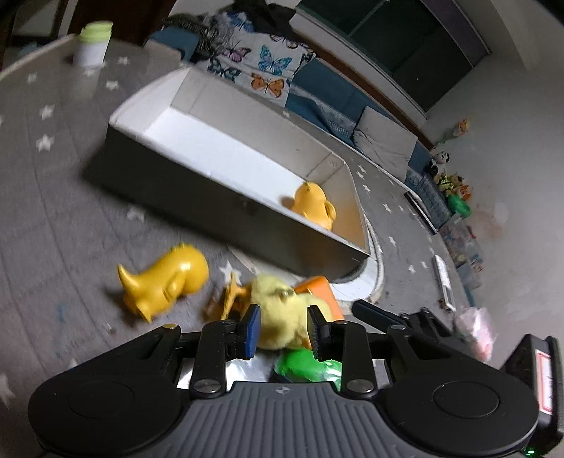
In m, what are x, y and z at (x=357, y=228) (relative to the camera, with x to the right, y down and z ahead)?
(0.086, -0.022, 0.300)

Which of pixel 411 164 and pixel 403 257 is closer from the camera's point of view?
pixel 403 257

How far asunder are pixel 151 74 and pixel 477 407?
540 mm

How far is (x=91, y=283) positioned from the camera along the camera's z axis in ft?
0.510

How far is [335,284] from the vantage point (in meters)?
0.324

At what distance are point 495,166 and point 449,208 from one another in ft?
2.192

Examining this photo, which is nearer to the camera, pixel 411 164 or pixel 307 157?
pixel 307 157

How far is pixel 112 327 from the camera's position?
151 millimetres

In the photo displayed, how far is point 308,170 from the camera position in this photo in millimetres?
392

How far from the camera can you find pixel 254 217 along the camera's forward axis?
0.717 feet

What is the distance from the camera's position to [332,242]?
244 millimetres

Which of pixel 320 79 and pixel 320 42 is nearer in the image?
pixel 320 79

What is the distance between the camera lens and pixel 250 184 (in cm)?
31.5

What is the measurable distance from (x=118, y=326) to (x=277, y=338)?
0.116 meters

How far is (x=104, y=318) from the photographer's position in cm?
15.0

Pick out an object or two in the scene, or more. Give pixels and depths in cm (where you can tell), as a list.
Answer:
- orange block (323,294)
- green packet (310,365): 20.2 cm
- grey cardboard box (225,211): 21.6 cm
- star-patterned counter (46,197)
- hard yellow plastic duck (166,282): 16.2 cm

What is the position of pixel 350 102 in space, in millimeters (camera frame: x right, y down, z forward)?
(512, -1121, 1765)

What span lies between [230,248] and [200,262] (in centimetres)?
6.6
